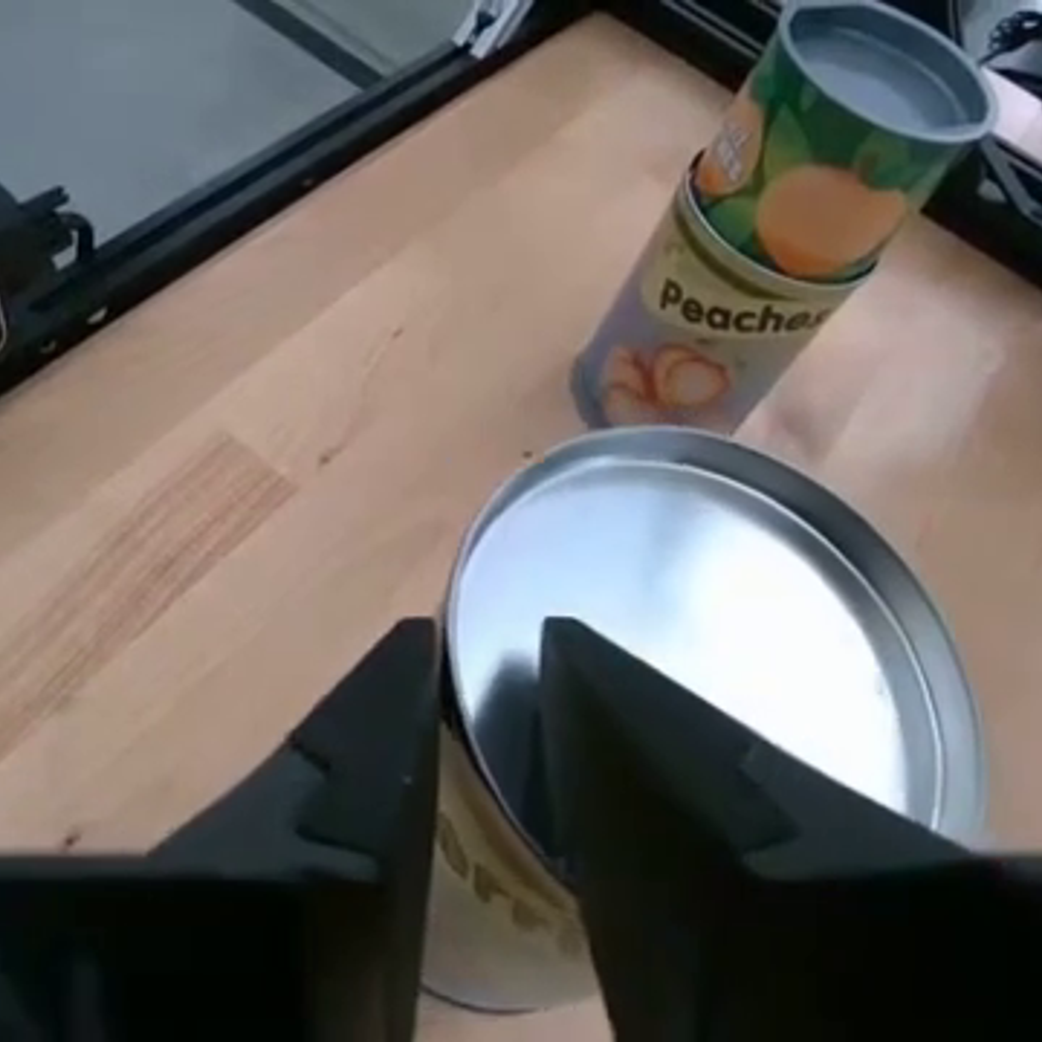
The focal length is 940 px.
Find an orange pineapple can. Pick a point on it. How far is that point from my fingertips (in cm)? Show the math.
Where the fingertips would meet: at (494, 680), depth ≈ 10.9 cm
Orange pineapple can: at (858, 114), depth ≈ 23.8 cm
Forward = object depth − fingertip depth = 23.8 − 10.9 = 12.9 cm
Right of the fingertips ≈ 10.7 cm
Down from the fingertips ≈ -12.3 cm
Total distance = √(forward² + right² + down²) = √(12.9² + 10.7² + (-12.3)²) = 20.8 cm
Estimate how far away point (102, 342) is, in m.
0.34
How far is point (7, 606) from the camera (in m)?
0.28
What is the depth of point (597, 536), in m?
0.11
